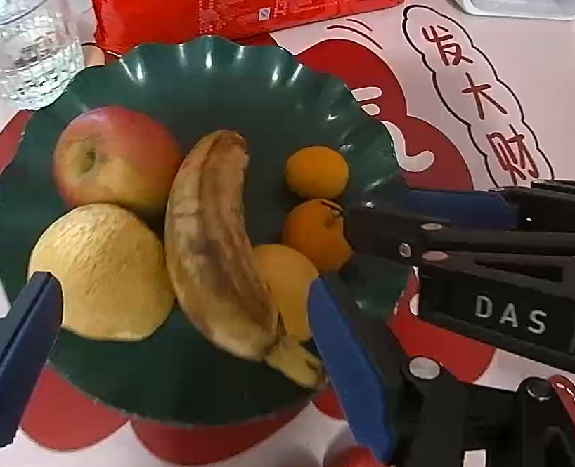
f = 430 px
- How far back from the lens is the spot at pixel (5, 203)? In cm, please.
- 20.4 cm
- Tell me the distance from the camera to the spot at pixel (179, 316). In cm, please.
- 22.0 cm
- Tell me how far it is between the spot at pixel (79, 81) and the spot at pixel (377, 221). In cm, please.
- 20.5 cm
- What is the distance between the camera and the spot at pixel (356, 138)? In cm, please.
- 26.4 cm
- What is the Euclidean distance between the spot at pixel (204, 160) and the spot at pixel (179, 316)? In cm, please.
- 8.3 cm
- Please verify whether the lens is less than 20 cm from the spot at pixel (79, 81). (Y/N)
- N
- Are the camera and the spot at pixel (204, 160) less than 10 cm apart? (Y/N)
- N
